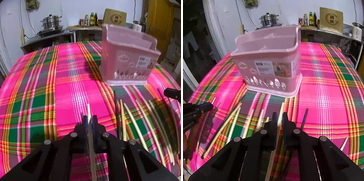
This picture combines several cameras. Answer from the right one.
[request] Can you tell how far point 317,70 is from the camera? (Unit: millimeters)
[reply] about 234 millimeters
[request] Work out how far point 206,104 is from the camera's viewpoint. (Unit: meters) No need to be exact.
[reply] about 0.17 meters
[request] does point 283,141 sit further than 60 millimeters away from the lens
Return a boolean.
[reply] true
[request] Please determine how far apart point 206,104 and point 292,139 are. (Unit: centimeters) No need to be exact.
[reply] about 22 centimeters
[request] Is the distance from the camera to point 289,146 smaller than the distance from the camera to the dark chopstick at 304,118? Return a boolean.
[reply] true
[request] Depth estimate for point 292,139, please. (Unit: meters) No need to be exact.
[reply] about 0.07 meters
